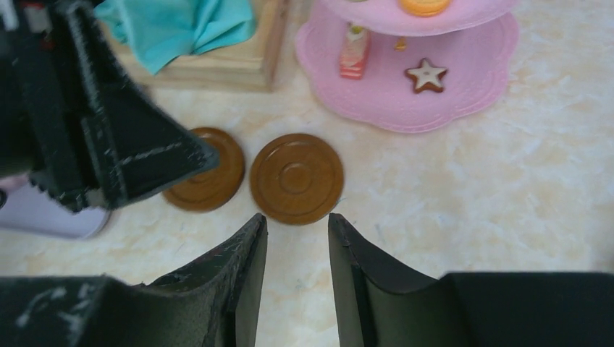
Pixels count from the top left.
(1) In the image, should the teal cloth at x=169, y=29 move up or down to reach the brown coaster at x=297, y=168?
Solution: down
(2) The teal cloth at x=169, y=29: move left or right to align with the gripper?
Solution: right
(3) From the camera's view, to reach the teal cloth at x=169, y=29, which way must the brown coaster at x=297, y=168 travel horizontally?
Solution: left
